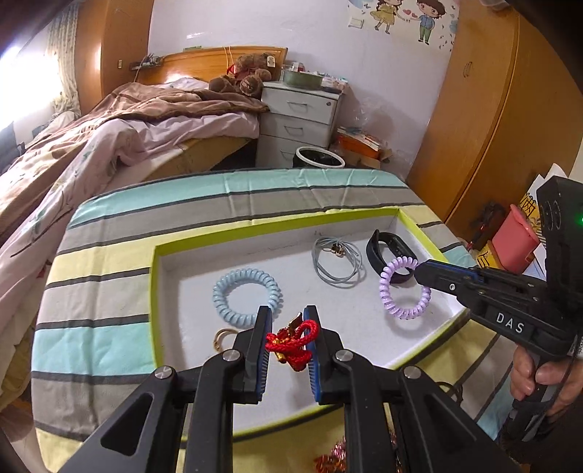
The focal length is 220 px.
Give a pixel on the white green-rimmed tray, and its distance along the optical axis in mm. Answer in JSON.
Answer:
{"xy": [160, 291], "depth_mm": 154}

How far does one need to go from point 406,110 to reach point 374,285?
152.4 cm

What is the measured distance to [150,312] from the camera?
0.125m

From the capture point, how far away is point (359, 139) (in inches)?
47.62

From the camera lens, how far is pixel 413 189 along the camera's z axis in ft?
4.138

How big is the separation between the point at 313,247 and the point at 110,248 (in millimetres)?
225

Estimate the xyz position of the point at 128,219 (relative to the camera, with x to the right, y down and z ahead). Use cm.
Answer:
(-20.0, -4.4, 22.3)

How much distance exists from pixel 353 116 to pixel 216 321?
1.513 metres

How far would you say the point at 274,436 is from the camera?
0.112m

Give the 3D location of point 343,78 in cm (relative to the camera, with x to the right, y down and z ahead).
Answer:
(34.2, -112.1, 106.9)

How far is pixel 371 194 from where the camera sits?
334mm

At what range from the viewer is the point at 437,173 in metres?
0.929

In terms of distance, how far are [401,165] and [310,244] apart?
155.8cm

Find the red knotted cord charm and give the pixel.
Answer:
(292, 340)

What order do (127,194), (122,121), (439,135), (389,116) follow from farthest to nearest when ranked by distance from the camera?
(389,116) > (439,135) > (122,121) > (127,194)

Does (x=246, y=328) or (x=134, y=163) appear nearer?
(x=246, y=328)

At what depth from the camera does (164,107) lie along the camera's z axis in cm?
65.0

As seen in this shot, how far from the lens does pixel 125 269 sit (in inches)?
7.00

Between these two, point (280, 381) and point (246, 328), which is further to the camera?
point (246, 328)
